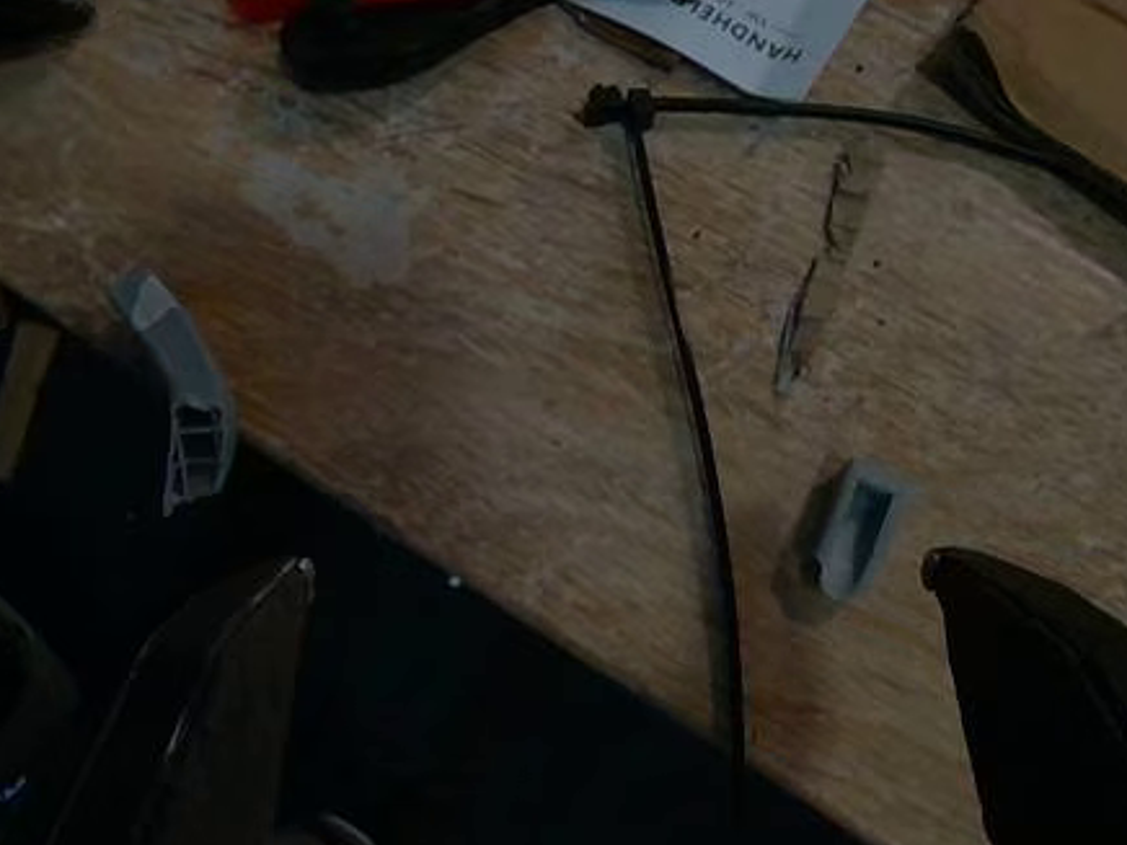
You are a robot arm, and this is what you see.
- Estimate the actual length of the small grey clip located at [862, 518]. Use inches.
- 0.8 inches
- depth of the small grey clip located at [862, 518]
Use inches.
- 5.8 inches
